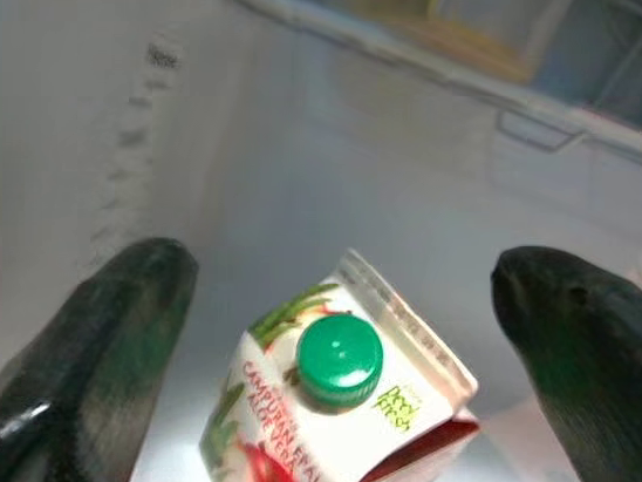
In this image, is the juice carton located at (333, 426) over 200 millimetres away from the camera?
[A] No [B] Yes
[A] No
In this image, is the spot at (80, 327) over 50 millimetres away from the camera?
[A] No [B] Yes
[B] Yes
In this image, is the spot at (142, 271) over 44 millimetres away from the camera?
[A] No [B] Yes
[B] Yes
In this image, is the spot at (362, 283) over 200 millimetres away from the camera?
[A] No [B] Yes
[A] No
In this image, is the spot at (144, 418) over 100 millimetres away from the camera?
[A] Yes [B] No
[B] No
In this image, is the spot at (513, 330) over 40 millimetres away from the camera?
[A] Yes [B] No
[A] Yes
